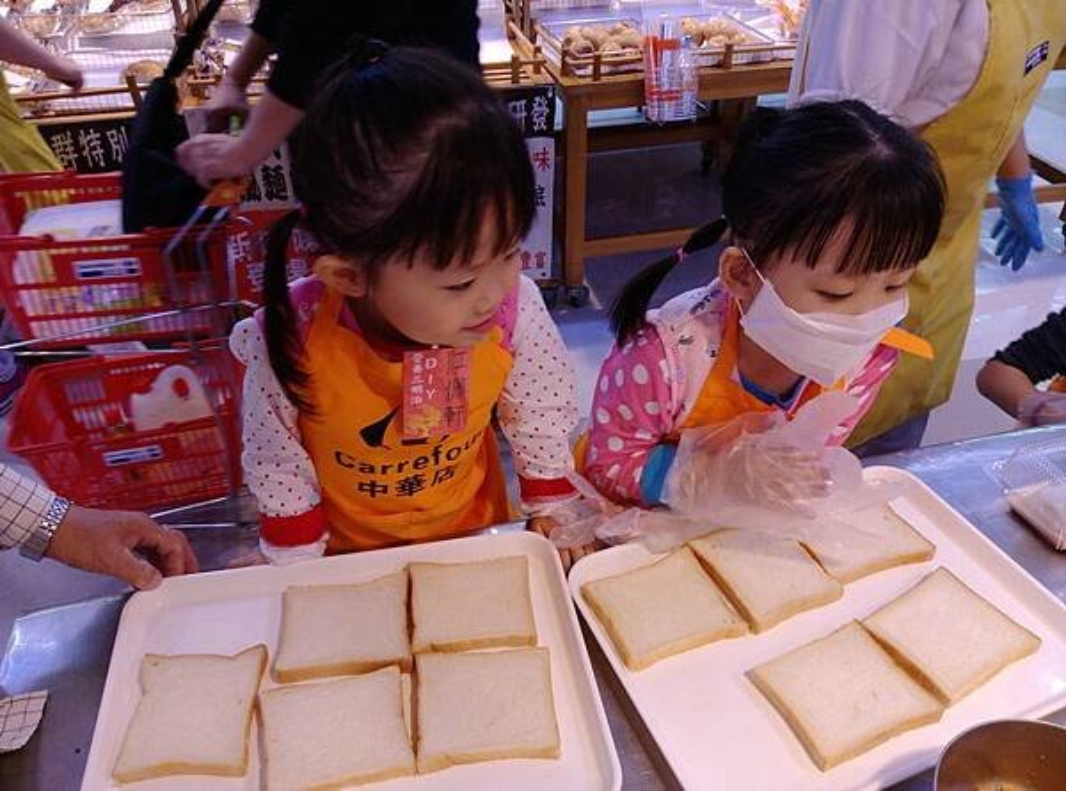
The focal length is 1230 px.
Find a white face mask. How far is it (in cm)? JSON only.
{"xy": [818, 335], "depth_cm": 101.0}
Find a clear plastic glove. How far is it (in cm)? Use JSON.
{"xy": [763, 463], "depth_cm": 101.8}
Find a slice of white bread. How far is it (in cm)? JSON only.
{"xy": [844, 695], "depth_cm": 89.5}
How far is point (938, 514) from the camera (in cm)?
104.1
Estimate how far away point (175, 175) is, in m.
1.446
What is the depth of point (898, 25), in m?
1.212
